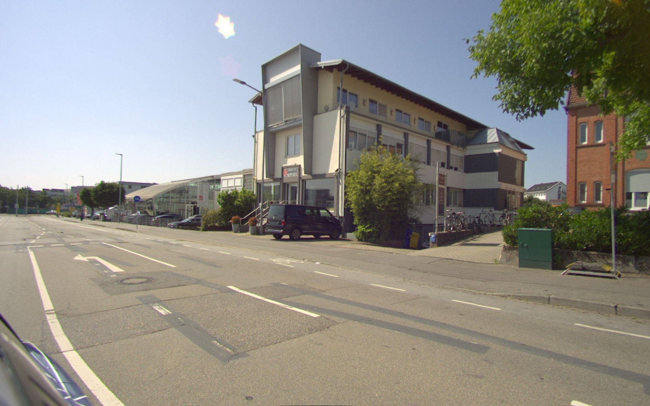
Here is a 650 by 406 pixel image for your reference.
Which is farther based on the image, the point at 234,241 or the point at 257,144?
the point at 257,144

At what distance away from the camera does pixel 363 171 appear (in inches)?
814

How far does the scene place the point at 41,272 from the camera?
363 inches

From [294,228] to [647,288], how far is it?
1381 centimetres

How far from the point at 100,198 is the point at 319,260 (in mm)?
56712

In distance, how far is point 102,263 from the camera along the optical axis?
1102 centimetres

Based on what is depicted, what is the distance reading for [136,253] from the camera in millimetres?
14543

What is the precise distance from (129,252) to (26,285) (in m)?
7.94

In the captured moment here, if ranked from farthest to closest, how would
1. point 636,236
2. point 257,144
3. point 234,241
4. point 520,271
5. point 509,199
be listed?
point 509,199, point 257,144, point 234,241, point 520,271, point 636,236

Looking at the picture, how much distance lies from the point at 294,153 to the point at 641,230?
20957 millimetres

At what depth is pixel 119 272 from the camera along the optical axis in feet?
30.2

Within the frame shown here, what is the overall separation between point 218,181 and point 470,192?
52.8m

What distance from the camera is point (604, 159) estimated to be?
2405cm

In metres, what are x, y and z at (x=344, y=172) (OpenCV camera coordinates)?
(1.55, -1.85, 21.76)

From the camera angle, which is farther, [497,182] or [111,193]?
[111,193]

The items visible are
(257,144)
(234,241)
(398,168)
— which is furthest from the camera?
(257,144)

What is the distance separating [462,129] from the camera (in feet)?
120

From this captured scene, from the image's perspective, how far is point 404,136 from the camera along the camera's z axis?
26741mm

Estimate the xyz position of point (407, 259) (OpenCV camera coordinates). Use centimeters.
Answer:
(321, 206, 1244)

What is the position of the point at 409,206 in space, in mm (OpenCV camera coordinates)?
(5266, 264, 19785)

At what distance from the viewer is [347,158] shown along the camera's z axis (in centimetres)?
2182

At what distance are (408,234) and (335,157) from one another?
22.6 feet
